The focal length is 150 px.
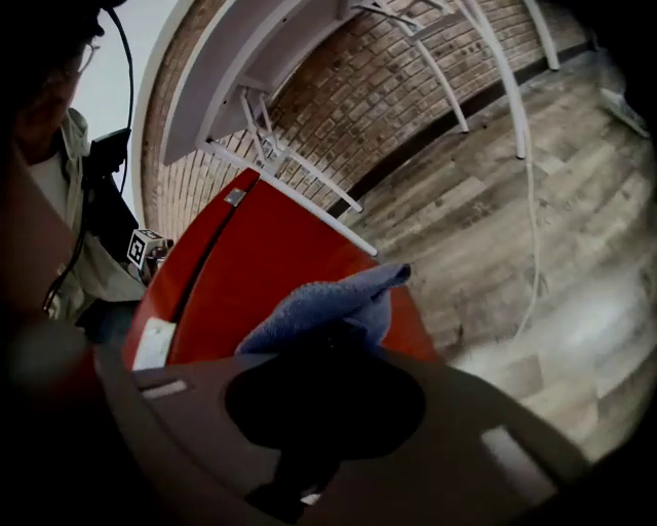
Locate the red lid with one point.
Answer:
(241, 276)

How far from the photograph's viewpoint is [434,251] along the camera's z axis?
468 millimetres

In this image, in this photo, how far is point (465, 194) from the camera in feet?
1.414

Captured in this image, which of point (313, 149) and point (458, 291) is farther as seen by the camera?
point (313, 149)

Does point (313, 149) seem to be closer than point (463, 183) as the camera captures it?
No

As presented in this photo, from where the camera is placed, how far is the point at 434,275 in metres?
0.439

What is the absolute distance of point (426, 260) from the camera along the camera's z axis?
0.480 meters

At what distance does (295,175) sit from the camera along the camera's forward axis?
0.840 meters

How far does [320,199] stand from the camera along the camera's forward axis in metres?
0.985

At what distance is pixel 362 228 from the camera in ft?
2.676

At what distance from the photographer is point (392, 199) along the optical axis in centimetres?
72.2

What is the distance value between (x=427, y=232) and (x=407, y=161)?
0.526m

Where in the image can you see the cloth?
(326,301)

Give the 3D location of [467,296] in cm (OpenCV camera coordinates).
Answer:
(38.0, 9.4, 34.0)

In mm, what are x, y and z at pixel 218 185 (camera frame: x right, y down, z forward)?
(-744, -511, 839)

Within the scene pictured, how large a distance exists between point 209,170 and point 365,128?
950 millimetres

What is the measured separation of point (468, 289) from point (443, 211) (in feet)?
0.993

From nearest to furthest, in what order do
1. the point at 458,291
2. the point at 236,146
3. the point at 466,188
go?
the point at 458,291 < the point at 466,188 < the point at 236,146

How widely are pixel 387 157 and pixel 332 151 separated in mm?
311
